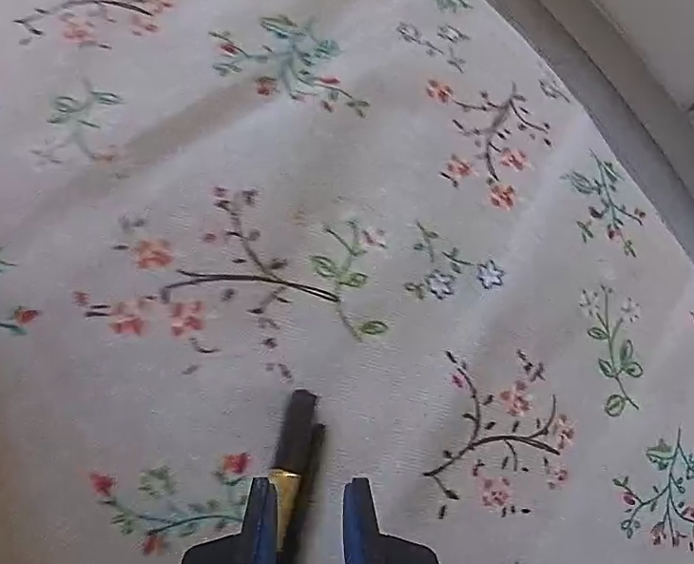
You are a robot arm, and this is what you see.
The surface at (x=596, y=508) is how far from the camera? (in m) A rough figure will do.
approximately 0.17 m
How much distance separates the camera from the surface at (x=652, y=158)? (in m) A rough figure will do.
approximately 0.66 m
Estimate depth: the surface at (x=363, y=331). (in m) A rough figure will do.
approximately 0.16 m
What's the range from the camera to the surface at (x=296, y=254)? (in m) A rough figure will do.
approximately 0.16 m
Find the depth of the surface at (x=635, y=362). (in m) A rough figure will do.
approximately 0.19 m
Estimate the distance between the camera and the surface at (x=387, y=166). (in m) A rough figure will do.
approximately 0.19 m
